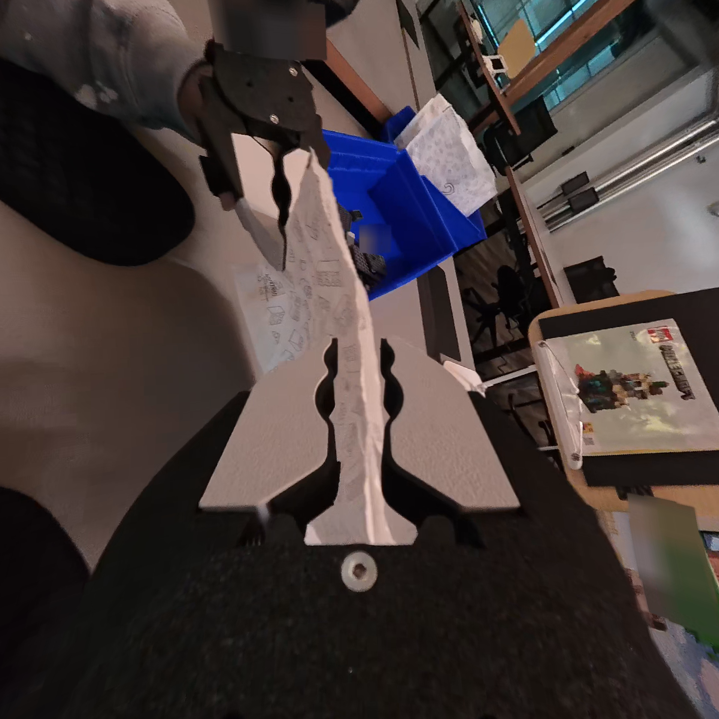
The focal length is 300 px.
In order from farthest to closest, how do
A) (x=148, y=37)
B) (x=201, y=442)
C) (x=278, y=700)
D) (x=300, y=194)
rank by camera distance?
1. (x=148, y=37)
2. (x=300, y=194)
3. (x=201, y=442)
4. (x=278, y=700)

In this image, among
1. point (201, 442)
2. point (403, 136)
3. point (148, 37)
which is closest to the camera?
point (201, 442)

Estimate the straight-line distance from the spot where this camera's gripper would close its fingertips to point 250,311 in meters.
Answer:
0.167

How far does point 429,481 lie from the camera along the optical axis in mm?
68

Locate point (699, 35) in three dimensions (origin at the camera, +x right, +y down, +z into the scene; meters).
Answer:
(3.860, -3.673, 3.422)

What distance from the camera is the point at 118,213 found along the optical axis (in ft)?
0.845

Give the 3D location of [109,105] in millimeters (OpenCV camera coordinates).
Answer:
(-203, -206, 245)

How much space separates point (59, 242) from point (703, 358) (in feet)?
2.551

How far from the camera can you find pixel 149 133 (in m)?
0.319

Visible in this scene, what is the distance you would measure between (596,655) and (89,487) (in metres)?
0.278

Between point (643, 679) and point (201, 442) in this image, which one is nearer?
point (643, 679)

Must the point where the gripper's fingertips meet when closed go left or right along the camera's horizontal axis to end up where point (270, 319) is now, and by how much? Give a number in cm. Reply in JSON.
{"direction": "left", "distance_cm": 7.8}

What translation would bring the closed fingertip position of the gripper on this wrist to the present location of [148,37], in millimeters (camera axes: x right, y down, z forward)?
(-152, -223, 73)

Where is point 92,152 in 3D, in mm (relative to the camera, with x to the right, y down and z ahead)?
(-228, -177, 258)

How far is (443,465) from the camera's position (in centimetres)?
7.1

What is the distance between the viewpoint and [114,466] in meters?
0.220

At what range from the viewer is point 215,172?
0.717ft

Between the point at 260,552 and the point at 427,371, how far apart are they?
72 millimetres

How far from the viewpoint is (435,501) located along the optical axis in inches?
2.56

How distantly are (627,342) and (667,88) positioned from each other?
5455 mm

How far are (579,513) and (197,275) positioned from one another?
1.133 ft

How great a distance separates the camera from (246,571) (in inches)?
1.95

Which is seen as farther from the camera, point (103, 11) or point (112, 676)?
point (103, 11)

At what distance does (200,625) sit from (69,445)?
0.240 meters

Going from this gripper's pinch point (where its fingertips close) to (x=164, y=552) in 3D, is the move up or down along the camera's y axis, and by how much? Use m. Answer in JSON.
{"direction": "down", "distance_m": 0.044}

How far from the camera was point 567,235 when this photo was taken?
4.521 m
